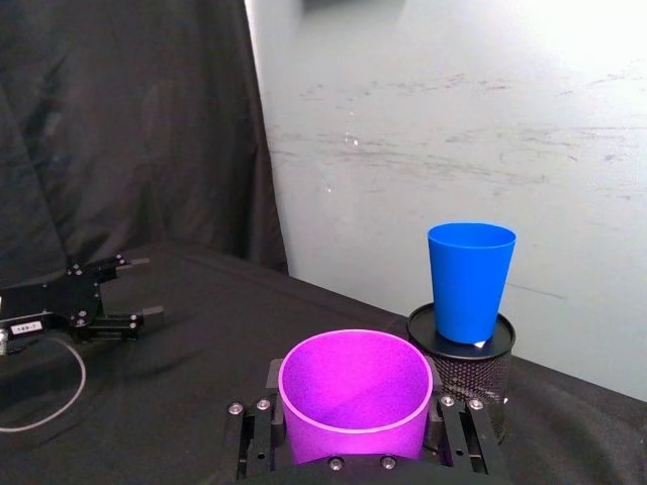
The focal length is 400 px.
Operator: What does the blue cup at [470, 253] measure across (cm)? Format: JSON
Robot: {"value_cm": 5.0}
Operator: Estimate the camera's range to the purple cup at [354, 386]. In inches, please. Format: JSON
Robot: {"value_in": 6.6}
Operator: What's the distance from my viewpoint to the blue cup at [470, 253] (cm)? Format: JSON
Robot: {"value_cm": 27.2}
